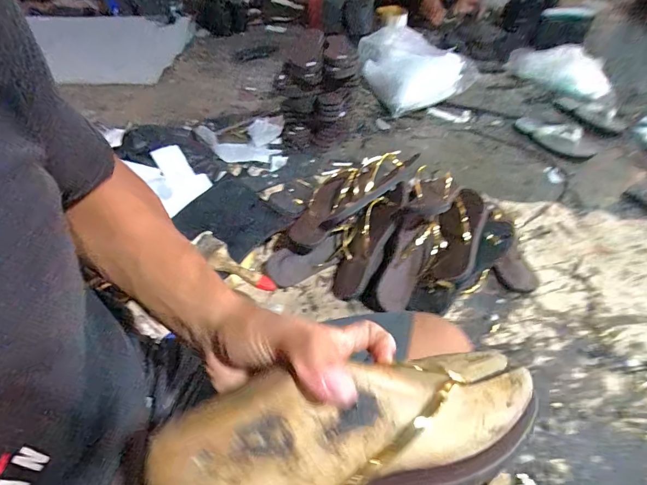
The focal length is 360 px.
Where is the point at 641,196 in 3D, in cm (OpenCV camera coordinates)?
(77.8, -11.3, 87.8)

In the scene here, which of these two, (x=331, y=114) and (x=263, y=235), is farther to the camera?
(x=331, y=114)

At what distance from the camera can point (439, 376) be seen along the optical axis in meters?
0.24

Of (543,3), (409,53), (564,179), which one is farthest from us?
(543,3)

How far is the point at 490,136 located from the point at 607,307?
1.971 feet

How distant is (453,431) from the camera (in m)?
0.22

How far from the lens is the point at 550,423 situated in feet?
1.73

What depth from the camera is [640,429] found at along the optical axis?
1.730 ft

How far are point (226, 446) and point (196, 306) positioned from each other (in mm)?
102

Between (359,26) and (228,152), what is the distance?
1109mm

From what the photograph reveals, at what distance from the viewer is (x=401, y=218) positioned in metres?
0.70

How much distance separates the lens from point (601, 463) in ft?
1.62

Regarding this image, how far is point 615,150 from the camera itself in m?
1.02

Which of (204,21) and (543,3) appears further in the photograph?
(204,21)

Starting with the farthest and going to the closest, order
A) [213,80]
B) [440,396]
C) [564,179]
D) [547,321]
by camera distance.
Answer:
[213,80]
[564,179]
[547,321]
[440,396]

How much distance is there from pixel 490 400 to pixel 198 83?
1656 millimetres

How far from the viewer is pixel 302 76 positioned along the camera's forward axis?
3.375 ft

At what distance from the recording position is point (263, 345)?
21.2cm

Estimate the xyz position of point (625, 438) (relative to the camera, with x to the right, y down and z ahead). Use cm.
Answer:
(43.6, 28.4, 51.9)

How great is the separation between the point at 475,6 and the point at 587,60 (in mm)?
757

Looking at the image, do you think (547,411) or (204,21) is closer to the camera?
(547,411)

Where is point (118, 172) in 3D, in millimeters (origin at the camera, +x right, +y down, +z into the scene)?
(-183, -62, 319)

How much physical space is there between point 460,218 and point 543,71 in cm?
99.6
